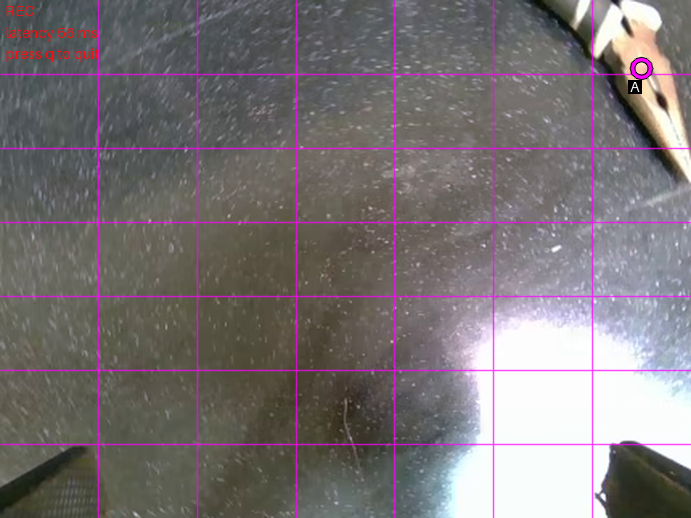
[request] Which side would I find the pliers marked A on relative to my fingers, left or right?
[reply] right
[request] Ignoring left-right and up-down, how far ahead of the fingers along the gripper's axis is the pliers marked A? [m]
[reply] 0.182 m
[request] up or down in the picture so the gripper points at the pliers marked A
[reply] up
